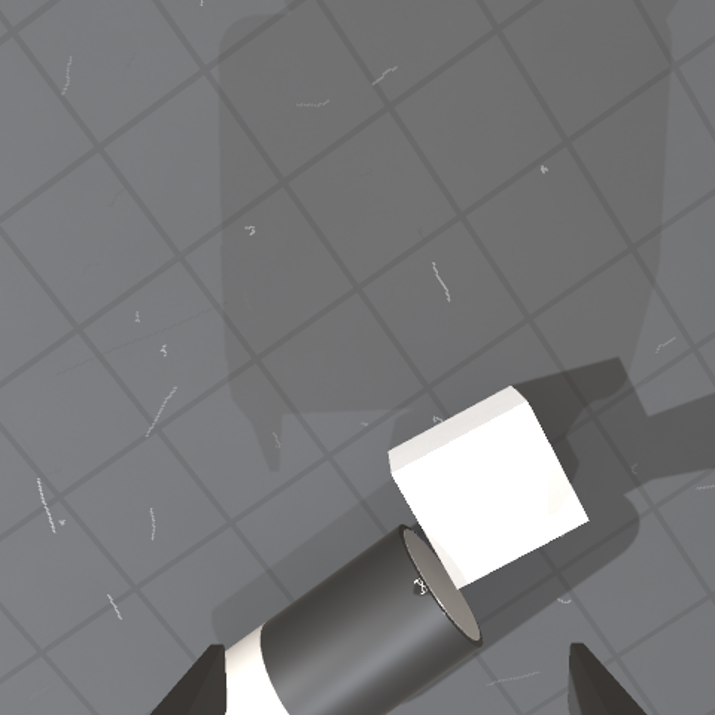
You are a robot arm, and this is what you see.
Which one, up or down in the camera frame, makes the tool point straight at the block at (486, 486)?
[A] down
[B] up
B
Which one, up or down in the camera frame, makes the tool point straight at the spot at pixel (26, 681)?
[A] up
[B] down
B
What distance along the pointing axis separates the jaws from the battery?
[A] 2.4 cm
[B] 4.1 cm
A
